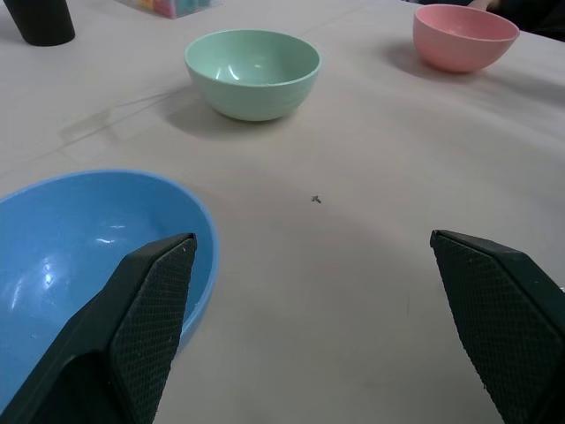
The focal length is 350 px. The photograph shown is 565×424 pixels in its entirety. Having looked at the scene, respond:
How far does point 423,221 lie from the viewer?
268 millimetres

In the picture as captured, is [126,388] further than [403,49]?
No

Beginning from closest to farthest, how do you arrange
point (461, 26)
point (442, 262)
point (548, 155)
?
point (442, 262), point (548, 155), point (461, 26)

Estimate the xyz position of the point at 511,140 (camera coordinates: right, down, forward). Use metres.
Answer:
(0.237, -0.076, 0.356)

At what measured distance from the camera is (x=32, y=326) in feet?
0.62

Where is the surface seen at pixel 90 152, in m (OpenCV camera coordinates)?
(-0.172, -0.055, 0.309)

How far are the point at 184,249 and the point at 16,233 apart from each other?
0.17 m

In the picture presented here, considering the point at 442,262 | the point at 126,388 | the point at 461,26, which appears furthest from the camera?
the point at 461,26

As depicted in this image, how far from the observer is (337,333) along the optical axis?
0.20m

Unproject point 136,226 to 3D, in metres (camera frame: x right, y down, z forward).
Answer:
(-0.093, 0.008, 0.221)

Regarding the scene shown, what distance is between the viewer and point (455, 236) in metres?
0.09

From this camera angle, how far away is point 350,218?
0.27m

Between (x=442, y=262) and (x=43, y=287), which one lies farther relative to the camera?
(x=43, y=287)

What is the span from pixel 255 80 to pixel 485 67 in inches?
12.84

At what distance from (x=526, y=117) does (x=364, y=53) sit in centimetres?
22.0

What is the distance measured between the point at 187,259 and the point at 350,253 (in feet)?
0.54

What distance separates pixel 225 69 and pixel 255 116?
0.10m

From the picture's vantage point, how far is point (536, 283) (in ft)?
0.22

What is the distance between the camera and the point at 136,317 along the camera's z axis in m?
0.06

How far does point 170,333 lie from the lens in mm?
81

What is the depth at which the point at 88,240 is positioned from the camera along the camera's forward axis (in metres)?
0.22

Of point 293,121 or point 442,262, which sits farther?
point 293,121

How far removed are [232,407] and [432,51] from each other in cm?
45.4
